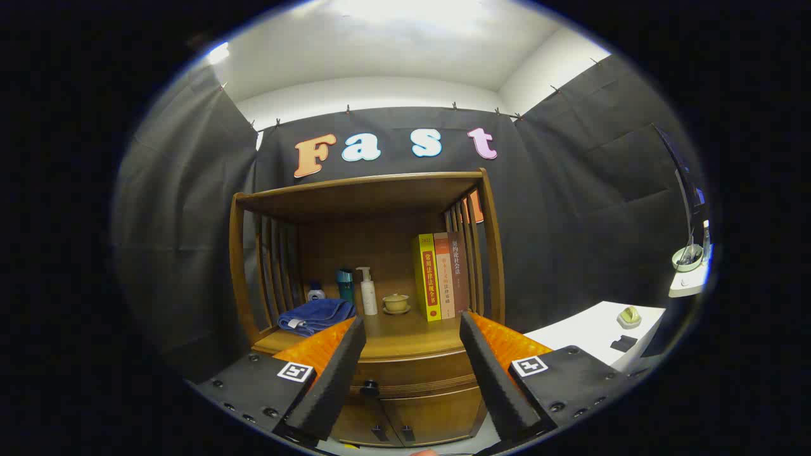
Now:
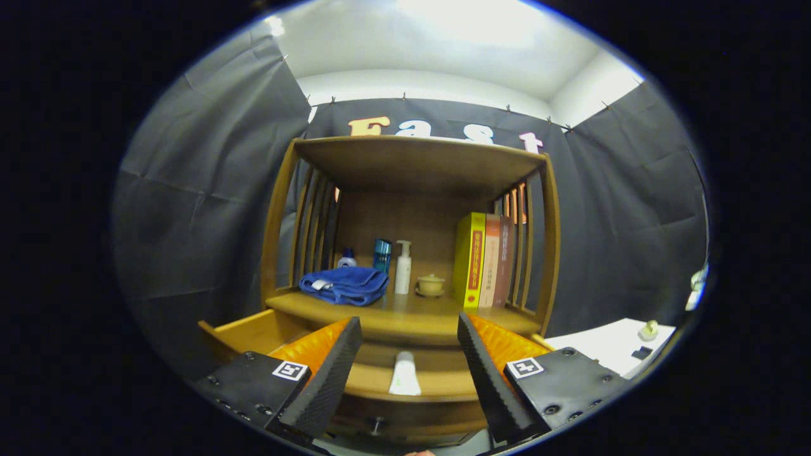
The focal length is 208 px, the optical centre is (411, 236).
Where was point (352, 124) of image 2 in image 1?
[299, 147]
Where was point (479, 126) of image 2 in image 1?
[426, 130]
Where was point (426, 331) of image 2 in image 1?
[392, 355]
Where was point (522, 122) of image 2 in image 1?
[470, 118]
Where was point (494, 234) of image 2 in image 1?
[444, 251]
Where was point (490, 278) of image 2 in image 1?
[448, 292]
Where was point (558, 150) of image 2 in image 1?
[509, 140]
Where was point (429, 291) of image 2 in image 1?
[396, 309]
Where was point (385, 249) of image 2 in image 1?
[347, 278]
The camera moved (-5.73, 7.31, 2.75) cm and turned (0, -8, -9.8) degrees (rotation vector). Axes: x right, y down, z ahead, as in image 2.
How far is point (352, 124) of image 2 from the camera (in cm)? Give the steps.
Same point in image 1: (299, 147)
Lens distortion: too large to triangulate
Depth by eye: about 109.1 cm
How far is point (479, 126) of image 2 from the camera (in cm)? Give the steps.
Same point in image 1: (426, 130)
Lens distortion: too large to triangulate
Depth by eye: about 111.1 cm
